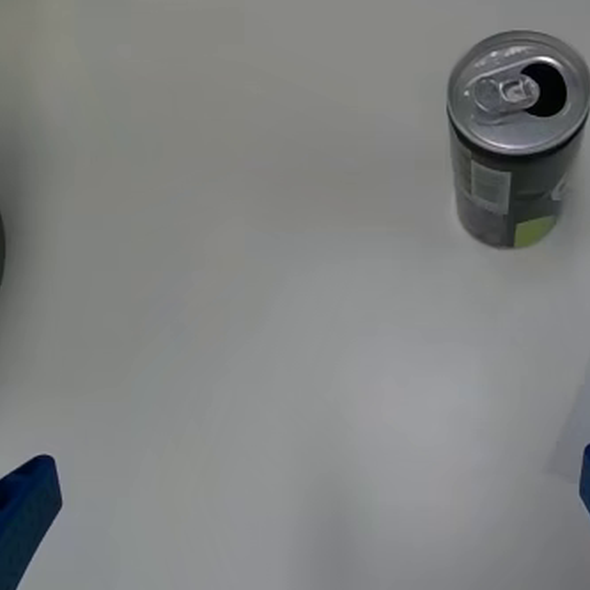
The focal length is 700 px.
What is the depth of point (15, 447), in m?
0.36
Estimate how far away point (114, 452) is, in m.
0.35
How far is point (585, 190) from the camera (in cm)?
34.1
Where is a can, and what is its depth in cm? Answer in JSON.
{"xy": [516, 123], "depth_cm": 25.2}
